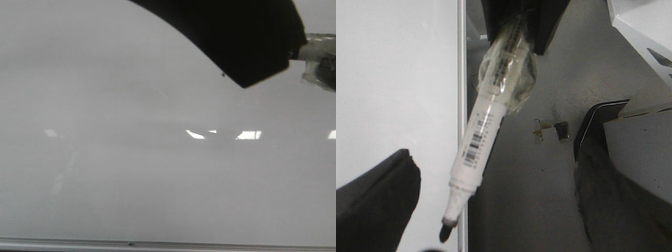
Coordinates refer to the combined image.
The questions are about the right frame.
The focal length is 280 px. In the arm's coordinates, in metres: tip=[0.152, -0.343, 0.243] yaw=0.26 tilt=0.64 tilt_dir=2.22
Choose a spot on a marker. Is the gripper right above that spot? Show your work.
Marker: pixel (482, 137)
Going straight down, the gripper lands at: (559, 177)
Offset right in the image ≈ -0.009 m
Offset up in the image ≈ 0.021 m
Image right, in the arm's axes = (cos(yaw), sin(yaw)) = (cos(0.26), sin(0.26)) = (0.966, 0.257)
Image up, in the arm's axes = (-sin(yaw), cos(yaw)) = (-0.257, 0.966)
Move = offset right × image right + offset up × image up = -0.009 × (0.966, 0.257) + 0.021 × (-0.257, 0.966) = (-0.014, 0.018) m
New position = tip + move = (0.152, -0.343) + (-0.014, 0.018) = (0.138, -0.325) m
Length of the move = √((-0.014)² + 0.018²) = 0.023 m
Lined up (within 0.02 m)? 0.023 ≥ 0.02, so no
